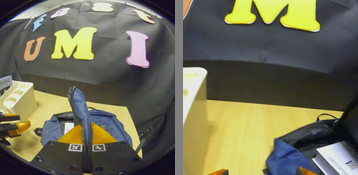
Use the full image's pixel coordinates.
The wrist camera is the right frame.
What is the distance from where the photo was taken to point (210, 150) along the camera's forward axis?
0.255m

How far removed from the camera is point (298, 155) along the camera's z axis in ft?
0.786

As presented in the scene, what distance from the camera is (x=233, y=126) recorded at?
36.2 cm

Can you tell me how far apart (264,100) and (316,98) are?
0.213 m

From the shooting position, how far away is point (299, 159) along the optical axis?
0.763ft

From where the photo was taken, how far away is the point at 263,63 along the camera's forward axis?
1.609 ft

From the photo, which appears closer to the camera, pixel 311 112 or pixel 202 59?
pixel 202 59

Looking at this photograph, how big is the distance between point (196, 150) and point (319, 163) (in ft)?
0.749

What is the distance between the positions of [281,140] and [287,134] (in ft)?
0.082

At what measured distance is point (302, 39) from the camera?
474 mm

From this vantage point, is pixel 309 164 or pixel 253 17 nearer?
pixel 309 164

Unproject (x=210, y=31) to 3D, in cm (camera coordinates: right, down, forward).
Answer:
(-21.2, -25.2, 45.0)

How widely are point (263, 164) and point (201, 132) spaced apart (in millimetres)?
146

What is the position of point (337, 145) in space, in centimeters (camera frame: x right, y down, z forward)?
(14.6, 13.3, 24.9)

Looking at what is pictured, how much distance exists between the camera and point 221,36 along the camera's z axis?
46.0 cm

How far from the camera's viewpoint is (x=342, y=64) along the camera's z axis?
49.4 centimetres

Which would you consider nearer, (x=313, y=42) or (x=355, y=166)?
(x=355, y=166)
